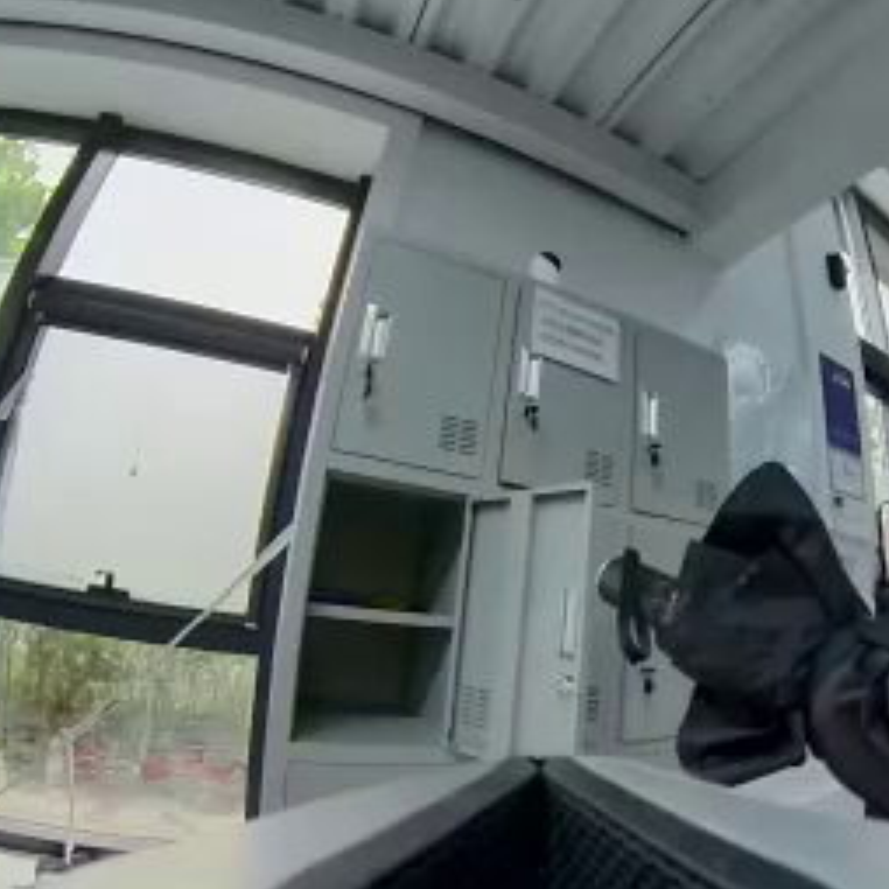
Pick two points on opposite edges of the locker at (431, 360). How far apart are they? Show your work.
Real size ≈ 24.2 cm
Opposite edges: (358, 349), (493, 370)
Size in the image = √((493 − 358)² + (370 − 349)²) = 137 px
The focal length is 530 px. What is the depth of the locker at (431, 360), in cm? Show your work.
Distance from the camera = focal length × real size / size in the image = 530 × 24.2 / 137 = 93.6 cm
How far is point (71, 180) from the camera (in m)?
1.219
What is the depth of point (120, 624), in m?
1.157
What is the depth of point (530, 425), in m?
0.963
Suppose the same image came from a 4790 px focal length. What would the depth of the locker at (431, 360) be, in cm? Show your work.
Distance from the camera = focal length × real size / size in the image = 4790 × 24.2 / 137 = 846.1 cm
